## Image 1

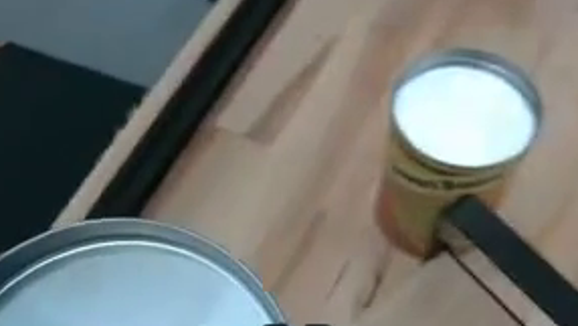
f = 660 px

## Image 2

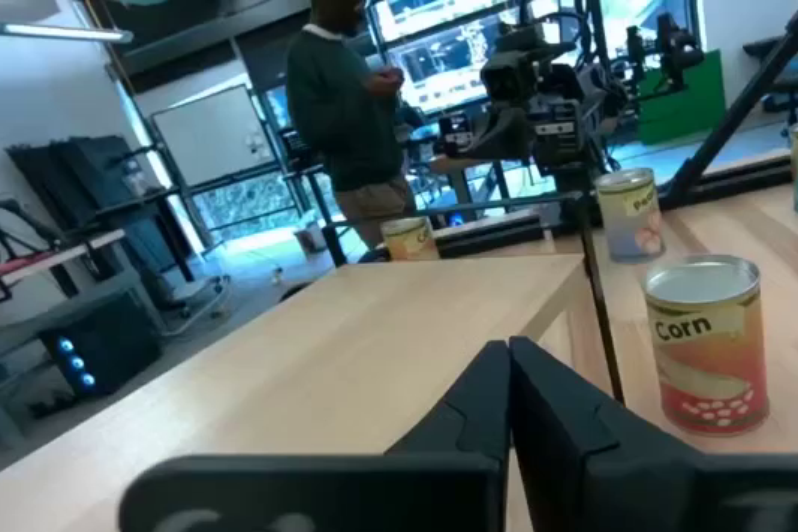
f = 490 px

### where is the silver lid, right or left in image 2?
right

